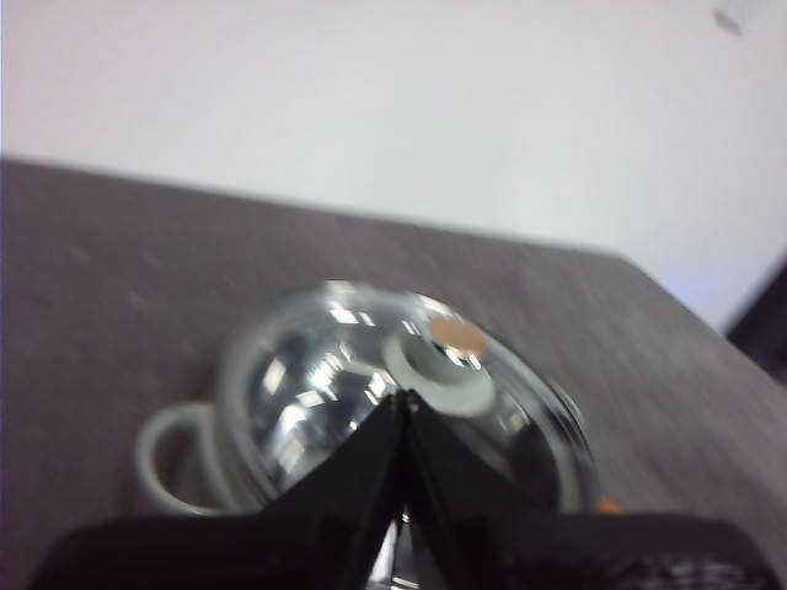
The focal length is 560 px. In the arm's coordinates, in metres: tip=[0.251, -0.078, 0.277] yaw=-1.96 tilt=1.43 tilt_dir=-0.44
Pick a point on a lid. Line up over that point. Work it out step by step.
Lid: pixel (370, 393)
Going straight down, the gripper lands: below the image
Error right in the image ≈ 0.035 m
Error up in the image ≈ 0.204 m
Image right, in the arm's axes = (cos(yaw), sin(yaw)) = (cos(-1.96), sin(-1.96)) = (-0.379, -0.925)
Image up, in the arm's axes = (-sin(yaw), cos(yaw)) = (0.925, -0.379)
Move = error right × image right + error up × image up = 0.035 × (-0.379, -0.925) + 0.204 × (0.925, -0.379) = (0.175, -0.110) m
Goal = tip + move = (0.251, -0.078) + (0.175, -0.110) = (0.426, -0.188) m
Length of the move = √(0.175² + (-0.110)²) = 0.207 m
Lined up before the move (within 0.02 m)? 0.207 ≥ 0.02, so no
